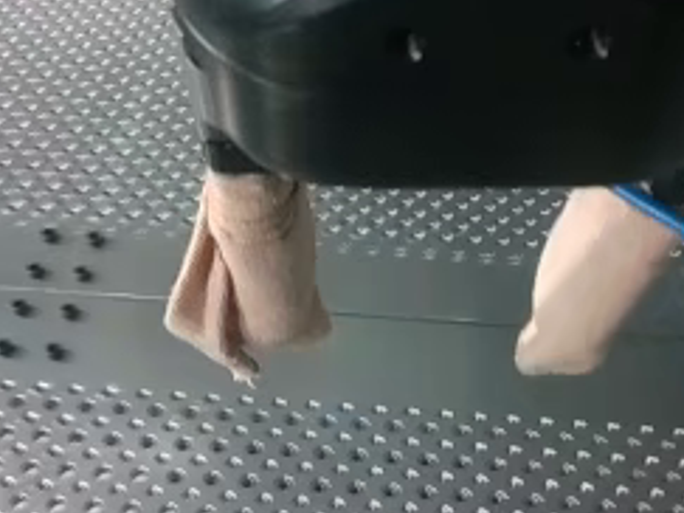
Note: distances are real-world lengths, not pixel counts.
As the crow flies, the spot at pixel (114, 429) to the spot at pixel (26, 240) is 159 millimetres.
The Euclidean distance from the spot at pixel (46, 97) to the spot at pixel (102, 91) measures 43 millimetres.
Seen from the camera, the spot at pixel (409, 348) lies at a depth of 516 millimetres.
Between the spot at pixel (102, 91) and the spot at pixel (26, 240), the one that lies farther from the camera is the spot at pixel (102, 91).
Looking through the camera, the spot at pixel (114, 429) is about 497 millimetres away.
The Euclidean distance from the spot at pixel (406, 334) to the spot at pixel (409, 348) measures 9 millimetres.
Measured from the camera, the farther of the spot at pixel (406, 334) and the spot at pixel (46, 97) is the spot at pixel (46, 97).
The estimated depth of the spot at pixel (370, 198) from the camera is 585 millimetres.
